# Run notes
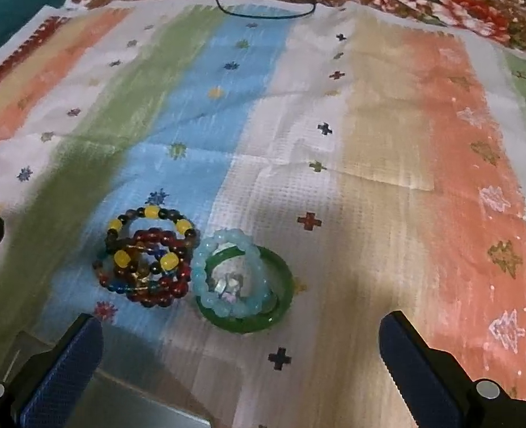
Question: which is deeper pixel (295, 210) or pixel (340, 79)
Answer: pixel (340, 79)

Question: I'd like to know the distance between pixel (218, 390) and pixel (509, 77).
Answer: 0.603 metres

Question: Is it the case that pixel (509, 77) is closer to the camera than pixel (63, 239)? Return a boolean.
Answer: false

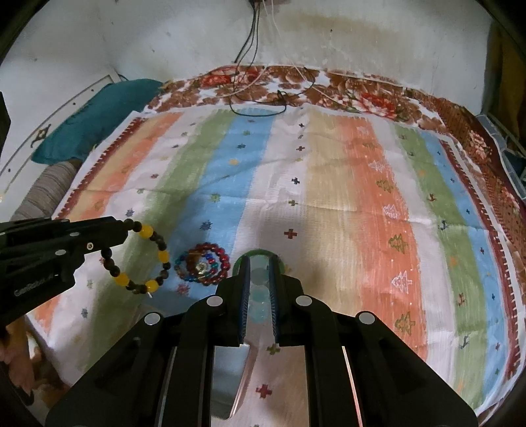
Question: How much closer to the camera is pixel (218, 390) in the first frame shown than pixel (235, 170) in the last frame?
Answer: 0.197 metres

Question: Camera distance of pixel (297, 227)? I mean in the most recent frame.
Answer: 0.314 metres

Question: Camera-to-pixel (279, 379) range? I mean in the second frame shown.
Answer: 0.180 metres

